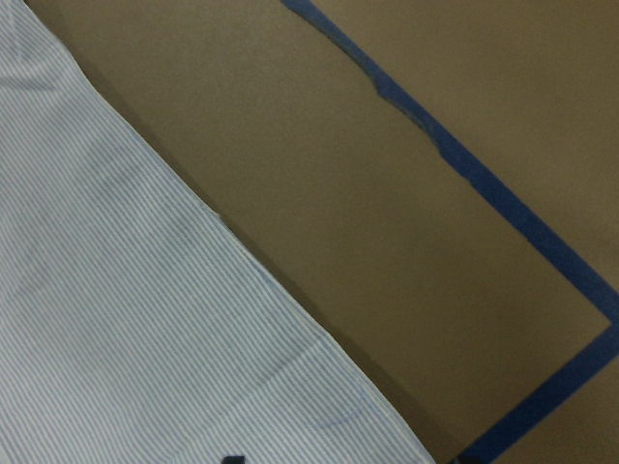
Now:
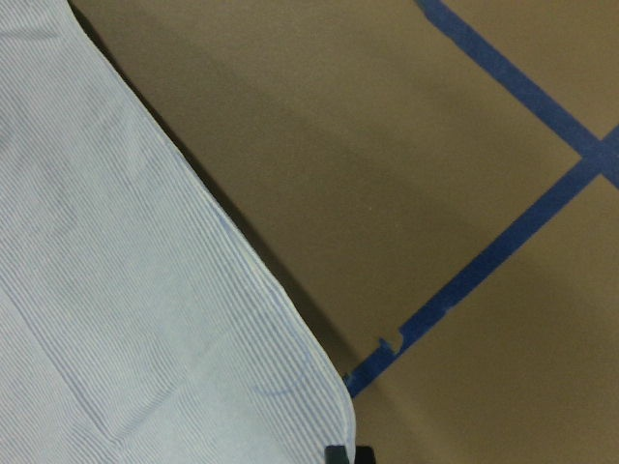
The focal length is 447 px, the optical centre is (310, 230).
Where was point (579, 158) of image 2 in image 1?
[610, 323]
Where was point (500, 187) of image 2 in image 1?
[520, 350]
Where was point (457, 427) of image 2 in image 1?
out of view
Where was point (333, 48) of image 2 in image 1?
[338, 178]
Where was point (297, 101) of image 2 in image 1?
[296, 232]
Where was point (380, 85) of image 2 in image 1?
[388, 223]
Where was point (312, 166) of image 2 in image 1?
[309, 306]
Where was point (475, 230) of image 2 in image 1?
[491, 398]
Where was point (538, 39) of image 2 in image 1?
[563, 189]
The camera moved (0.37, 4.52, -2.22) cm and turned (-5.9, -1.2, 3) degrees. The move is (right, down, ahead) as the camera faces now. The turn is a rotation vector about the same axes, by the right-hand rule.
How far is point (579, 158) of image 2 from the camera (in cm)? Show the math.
Match in image 1: (610, 323)
Lens distortion: small
Without the rotation = (610, 323) rotated by (5.9, 1.2, -3) degrees = (623, 261)
Shift in y = 261 - 158 = 103 px
Pixels from centre = 261 - 230 = 31 px
Depth = (focal length * move down - pixels from centre * move ahead) / shift = (447 * 4.52 - 31 * (-2.22)) / 103 = (2020.44 - (-68.82)) / 103 = 2089.26 / 103 = 20.3 cm
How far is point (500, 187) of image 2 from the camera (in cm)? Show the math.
Match in image 1: (520, 350)
Lens distortion: small
Without the rotation = (520, 350) rotated by (5.9, 1.2, -3) degrees = (532, 292)
Shift in y = 292 - 187 = 105 px
Pixels from centre = 292 - 230 = 62 px
Depth = (focal length * move down - pixels from centre * move ahead) / shift = (447 * 4.52 - 62 * (-2.22)) / 105 = (2020.44 - (-137.64)) / 105 = 2158.08 / 105 = 20.6 cm
